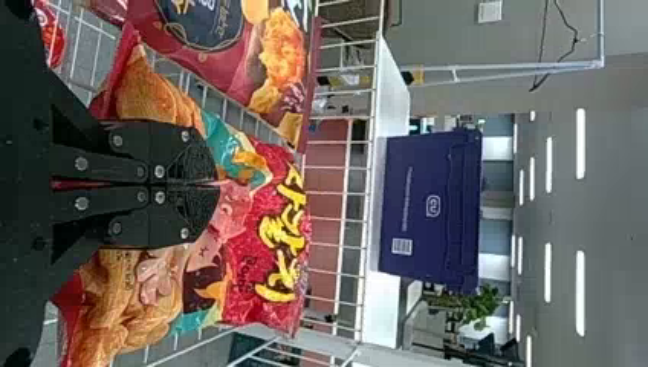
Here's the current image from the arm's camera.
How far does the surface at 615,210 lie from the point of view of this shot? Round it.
4.1 m.

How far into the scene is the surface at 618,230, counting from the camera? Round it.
4.0 m.

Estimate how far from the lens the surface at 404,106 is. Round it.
1.5 m.

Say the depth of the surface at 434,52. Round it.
2.0 m.

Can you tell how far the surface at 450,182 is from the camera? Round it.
1.1 m.

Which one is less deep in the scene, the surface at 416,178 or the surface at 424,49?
The surface at 416,178.

